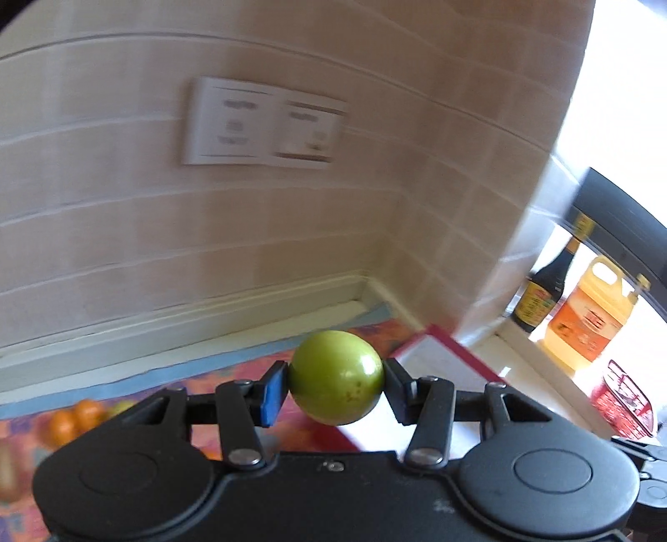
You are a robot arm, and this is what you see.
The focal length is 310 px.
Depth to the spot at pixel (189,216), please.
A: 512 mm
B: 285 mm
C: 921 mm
B: 285 mm
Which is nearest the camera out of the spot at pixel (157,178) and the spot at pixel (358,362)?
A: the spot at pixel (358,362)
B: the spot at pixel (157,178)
A: the spot at pixel (358,362)
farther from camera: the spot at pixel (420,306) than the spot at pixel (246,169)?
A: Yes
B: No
A: Yes
